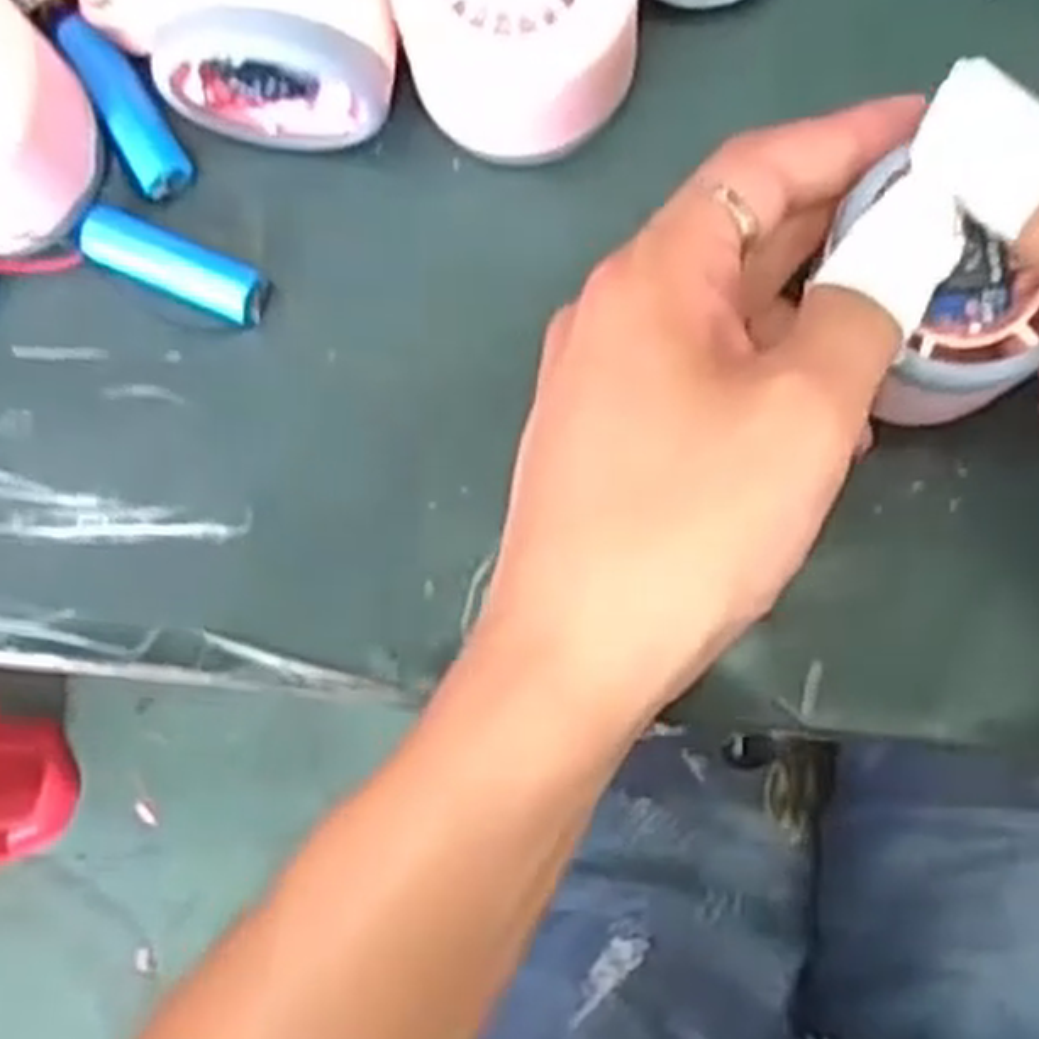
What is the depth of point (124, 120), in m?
0.356
